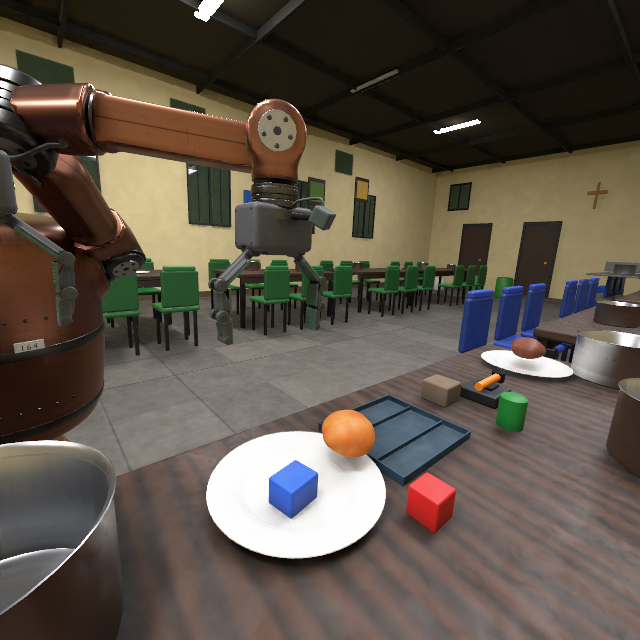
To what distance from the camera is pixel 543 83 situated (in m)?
5.864

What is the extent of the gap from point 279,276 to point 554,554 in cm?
414.2

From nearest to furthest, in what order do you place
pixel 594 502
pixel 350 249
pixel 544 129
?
pixel 594 502 < pixel 544 129 < pixel 350 249

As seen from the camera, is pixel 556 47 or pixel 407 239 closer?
pixel 556 47

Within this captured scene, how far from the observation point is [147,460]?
1.815 meters

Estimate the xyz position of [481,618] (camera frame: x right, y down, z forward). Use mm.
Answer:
(174, 322, 354)

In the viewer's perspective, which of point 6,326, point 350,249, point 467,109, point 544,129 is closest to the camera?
point 6,326

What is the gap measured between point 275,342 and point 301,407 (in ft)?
5.794

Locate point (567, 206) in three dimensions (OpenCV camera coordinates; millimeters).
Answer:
(7272, -3335, 9647)

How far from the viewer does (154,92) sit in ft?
20.277

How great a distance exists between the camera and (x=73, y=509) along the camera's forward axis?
0.393 metres

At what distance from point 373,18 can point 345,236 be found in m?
5.765

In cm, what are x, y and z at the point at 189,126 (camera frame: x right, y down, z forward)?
(-17.7, -26.3, 44.6)

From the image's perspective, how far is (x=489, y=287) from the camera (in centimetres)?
1155.5

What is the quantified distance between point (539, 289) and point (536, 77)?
5072 millimetres

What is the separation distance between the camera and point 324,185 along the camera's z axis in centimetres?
910.4

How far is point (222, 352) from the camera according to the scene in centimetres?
369.1

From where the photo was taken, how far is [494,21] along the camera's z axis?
4.417m

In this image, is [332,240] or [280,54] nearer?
[280,54]

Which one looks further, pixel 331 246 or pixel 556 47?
pixel 331 246

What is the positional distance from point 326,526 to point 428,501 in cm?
14.5

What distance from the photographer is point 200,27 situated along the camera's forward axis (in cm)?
484.4

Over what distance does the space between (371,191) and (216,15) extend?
669.8 centimetres
